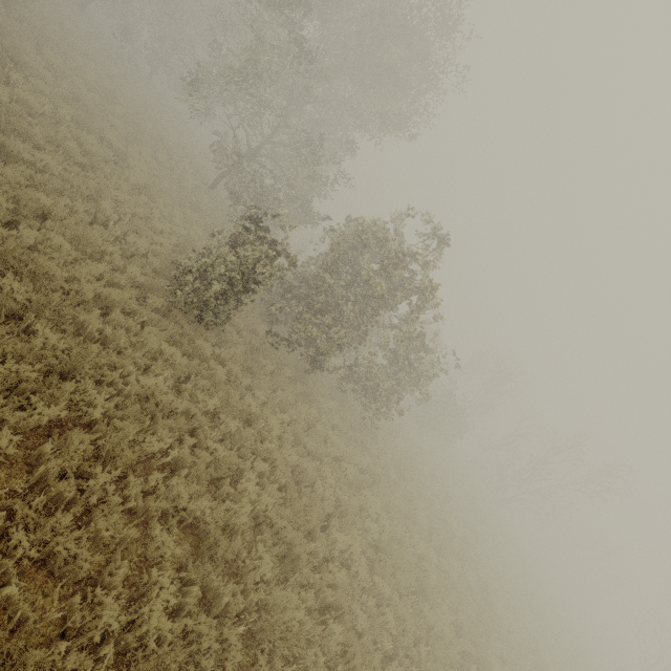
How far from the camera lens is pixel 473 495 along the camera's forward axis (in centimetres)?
2686

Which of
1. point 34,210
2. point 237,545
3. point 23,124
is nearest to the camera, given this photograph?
point 237,545

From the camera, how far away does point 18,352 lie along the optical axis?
16.7ft

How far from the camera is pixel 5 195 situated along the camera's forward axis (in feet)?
21.6

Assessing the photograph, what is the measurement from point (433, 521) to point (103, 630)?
13.9 meters

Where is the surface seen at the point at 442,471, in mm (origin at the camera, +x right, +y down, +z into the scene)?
(7407, 9358, 23125)

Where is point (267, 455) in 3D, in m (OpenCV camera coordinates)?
(-1.70, 3.01, 8.42)

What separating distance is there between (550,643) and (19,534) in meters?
24.9

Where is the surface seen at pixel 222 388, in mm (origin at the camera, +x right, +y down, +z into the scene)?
(-2779, 1306, 8273)

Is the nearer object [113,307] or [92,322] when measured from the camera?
[92,322]

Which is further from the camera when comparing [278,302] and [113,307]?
[278,302]

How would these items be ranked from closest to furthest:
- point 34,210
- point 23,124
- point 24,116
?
point 34,210 → point 23,124 → point 24,116

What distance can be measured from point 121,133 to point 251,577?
1856 centimetres

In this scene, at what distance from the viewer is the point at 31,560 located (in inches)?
154

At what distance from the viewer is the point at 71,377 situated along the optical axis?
19.2 feet

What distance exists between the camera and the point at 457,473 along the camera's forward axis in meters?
29.9

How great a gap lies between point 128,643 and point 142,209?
39.7 feet

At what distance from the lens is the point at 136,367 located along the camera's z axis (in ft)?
22.0

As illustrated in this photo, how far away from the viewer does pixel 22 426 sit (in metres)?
4.60

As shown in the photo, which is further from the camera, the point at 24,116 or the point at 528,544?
the point at 528,544

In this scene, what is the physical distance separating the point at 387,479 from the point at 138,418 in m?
10.9

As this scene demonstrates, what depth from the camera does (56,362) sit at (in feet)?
18.0
